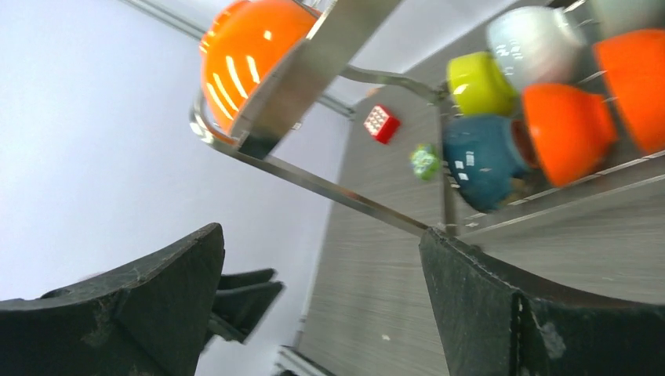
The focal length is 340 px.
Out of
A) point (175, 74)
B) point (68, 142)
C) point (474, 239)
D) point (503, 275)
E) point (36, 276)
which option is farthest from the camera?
point (175, 74)

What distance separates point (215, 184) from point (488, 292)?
0.840 metres

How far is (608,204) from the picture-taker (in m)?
0.308

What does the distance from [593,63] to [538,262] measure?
0.238 metres

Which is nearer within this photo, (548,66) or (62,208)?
(548,66)

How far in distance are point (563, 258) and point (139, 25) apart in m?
0.969

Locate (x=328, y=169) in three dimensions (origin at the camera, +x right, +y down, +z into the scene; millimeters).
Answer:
(2, -69, 1031)

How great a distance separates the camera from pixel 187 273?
0.359 ft

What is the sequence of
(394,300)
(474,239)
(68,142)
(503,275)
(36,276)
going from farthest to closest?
1. (68,142)
2. (36,276)
3. (394,300)
4. (474,239)
5. (503,275)

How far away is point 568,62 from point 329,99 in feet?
2.448

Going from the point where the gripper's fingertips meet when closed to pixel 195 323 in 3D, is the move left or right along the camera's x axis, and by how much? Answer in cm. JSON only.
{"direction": "left", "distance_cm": 4.3}

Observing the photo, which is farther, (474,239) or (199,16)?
(199,16)

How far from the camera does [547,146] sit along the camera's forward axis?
0.309m

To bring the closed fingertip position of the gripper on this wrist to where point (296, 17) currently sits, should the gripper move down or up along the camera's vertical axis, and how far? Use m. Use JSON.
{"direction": "up", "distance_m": 0.127}

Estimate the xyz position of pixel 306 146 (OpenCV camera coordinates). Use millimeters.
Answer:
(-65, -137, 1004)

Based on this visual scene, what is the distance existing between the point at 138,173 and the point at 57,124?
0.181 m

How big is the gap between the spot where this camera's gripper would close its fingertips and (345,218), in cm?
70.4

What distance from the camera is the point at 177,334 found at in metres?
0.102

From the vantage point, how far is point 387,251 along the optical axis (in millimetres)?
659

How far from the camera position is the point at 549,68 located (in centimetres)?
35.9

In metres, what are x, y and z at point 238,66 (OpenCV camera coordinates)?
(-0.055, -0.078, 0.208)

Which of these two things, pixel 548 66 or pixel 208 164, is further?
pixel 208 164

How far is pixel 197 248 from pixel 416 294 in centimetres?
50.2

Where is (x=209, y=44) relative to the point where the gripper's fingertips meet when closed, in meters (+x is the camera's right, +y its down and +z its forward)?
(-0.074, -0.114, 0.069)

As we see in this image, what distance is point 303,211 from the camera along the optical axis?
3.184ft

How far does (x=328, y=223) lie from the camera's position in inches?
36.14

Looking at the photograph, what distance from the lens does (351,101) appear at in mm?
1039
